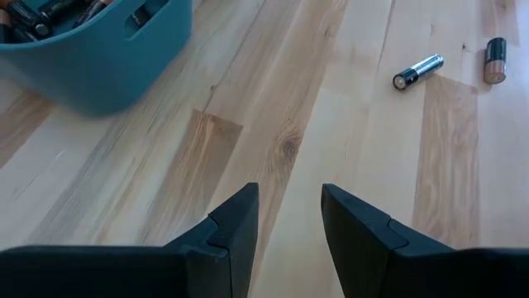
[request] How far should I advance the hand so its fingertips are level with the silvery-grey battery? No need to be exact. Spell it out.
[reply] thirteen centimetres
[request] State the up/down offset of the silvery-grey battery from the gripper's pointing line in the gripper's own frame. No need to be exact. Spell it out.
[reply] up four centimetres
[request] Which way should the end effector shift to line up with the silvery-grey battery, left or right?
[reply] right
